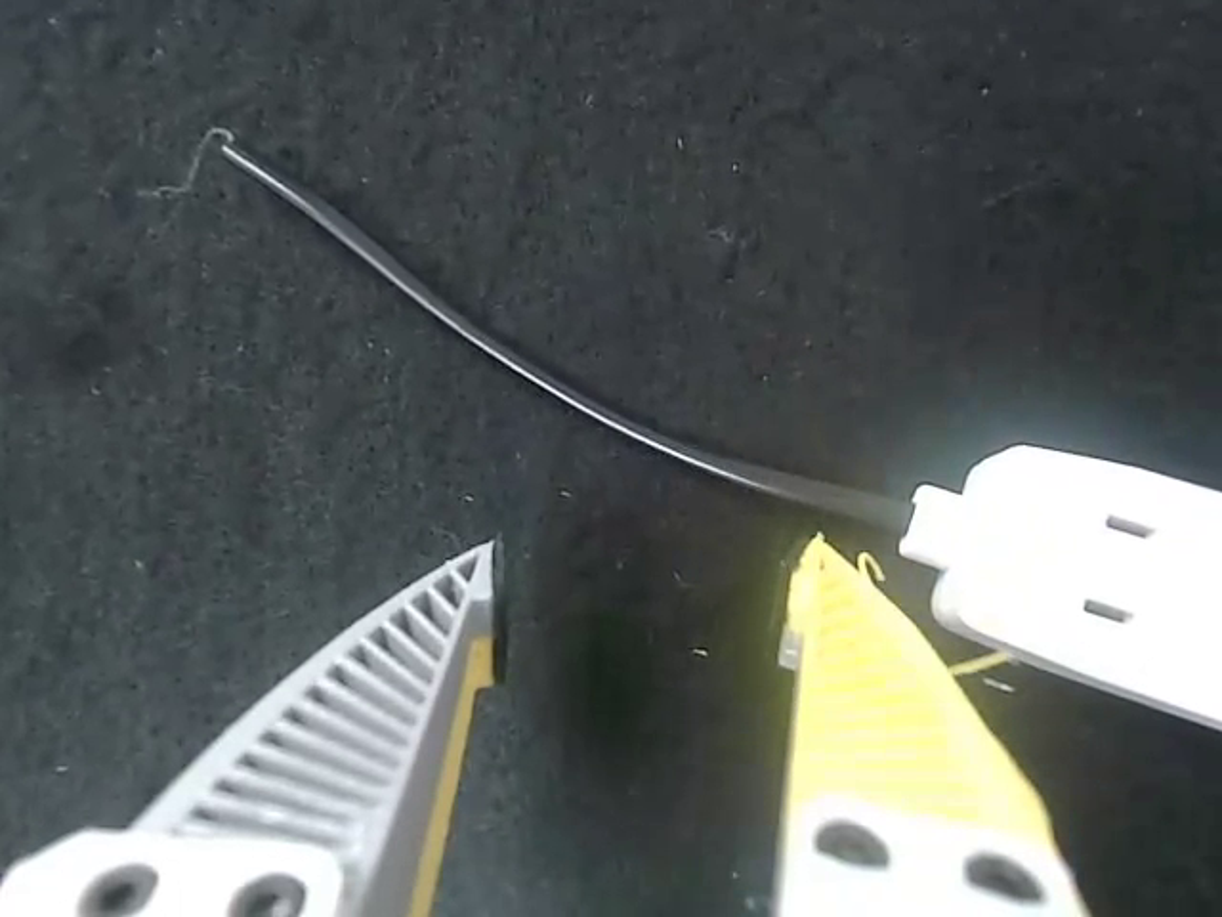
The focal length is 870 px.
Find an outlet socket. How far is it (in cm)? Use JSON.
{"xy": [1077, 574], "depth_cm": 11.5}
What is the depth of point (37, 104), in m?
0.164
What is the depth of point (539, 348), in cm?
14.6
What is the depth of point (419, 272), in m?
0.151
